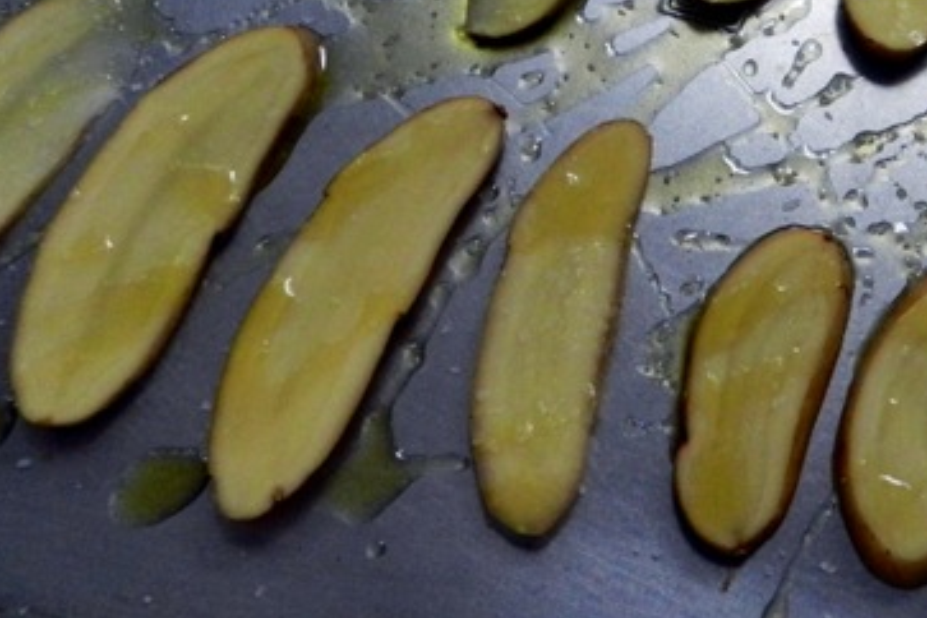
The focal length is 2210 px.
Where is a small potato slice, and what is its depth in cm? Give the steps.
Location: (343, 302)
Edges: (220, 512), (466, 98)
Apparent span = sqrt((466 - 220)^2 + (512 - 98)^2) = 482 px
True span ≈ 8.7 cm
Depth = focal length * true span / apparent span = 2210 * 8.7 / 482 = 39.9 cm
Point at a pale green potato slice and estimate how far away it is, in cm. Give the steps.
Location: (552, 330)
Edges: (512, 529), (603, 126)
Apparent span = sqrt((603 - 512)^2 + (529 - 126)^2) = 413 px
True span ≈ 7.5 cm
Depth = focal length * true span / apparent span = 2210 * 7.5 / 413 = 40.1 cm
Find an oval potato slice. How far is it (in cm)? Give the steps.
Location: (154, 220)
Edges: (26, 414), (282, 26)
Apparent span = sqrt((282 - 26)^2 + (414 - 26)^2) = 465 px
True span ≈ 8.6 cm
Depth = focal length * true span / apparent span = 2210 * 8.6 / 465 = 40.9 cm
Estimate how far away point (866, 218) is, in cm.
41.4
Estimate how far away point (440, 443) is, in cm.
39.3
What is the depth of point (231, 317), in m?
0.41
